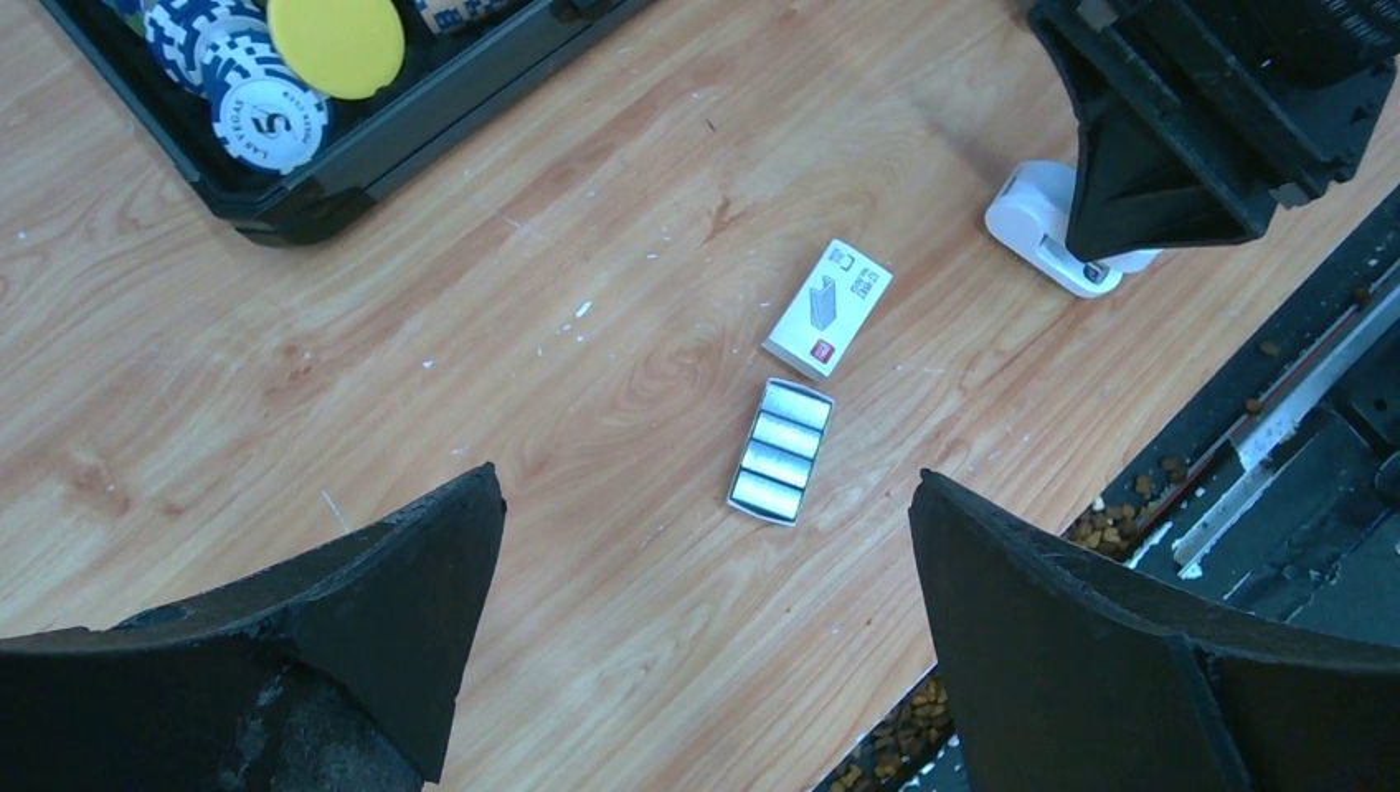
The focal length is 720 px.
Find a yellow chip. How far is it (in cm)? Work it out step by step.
Pixel: (337, 37)
Opposite edges: (278, 49), (403, 49)
Size in pixels = 403 - 278 = 125 px
Physical size ≈ 4.6 cm
Distance = focal length · physical size / size in pixels = 720 · 4.6 / 125 = 26.5 cm
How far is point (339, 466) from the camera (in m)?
0.294
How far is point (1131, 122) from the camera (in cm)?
22.3
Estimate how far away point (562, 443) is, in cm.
30.1
